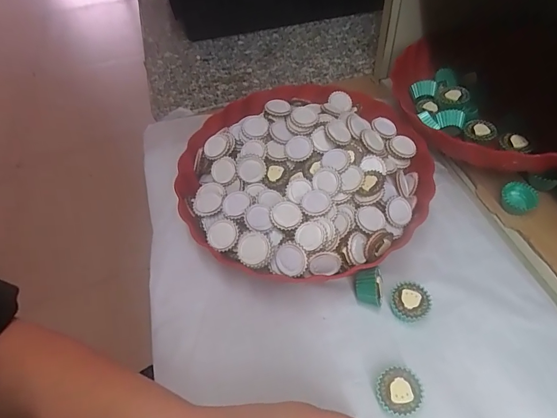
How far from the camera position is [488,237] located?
0.359m

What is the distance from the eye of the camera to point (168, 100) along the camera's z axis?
53.4cm

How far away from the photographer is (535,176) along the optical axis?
367 mm

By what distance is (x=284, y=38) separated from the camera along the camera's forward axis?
1.942 feet

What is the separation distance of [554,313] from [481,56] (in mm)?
299

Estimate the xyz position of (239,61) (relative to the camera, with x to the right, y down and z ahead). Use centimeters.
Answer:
(-5.9, -22.3, 57.1)

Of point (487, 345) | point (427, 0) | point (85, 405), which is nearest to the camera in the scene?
point (85, 405)

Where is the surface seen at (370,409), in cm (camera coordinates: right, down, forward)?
(6.8, 14.6, 29.2)

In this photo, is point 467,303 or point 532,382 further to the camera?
point 467,303

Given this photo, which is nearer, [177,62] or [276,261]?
[276,261]

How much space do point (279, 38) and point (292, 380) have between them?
490 millimetres

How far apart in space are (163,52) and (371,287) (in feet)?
1.620

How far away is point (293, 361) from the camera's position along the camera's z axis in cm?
31.6

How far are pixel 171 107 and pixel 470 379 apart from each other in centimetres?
45.5

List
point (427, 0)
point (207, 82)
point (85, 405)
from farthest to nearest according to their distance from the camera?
point (207, 82) > point (427, 0) > point (85, 405)

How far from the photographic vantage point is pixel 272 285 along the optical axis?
35.4 cm

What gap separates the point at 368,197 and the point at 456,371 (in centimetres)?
15.4

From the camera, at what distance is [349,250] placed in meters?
0.325

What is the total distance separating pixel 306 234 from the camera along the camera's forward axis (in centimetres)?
32.9

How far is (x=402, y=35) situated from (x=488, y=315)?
34.1 cm

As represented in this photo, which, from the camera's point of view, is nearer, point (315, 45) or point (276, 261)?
point (276, 261)

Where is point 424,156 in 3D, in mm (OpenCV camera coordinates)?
(149, -53, 381)

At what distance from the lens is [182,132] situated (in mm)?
489
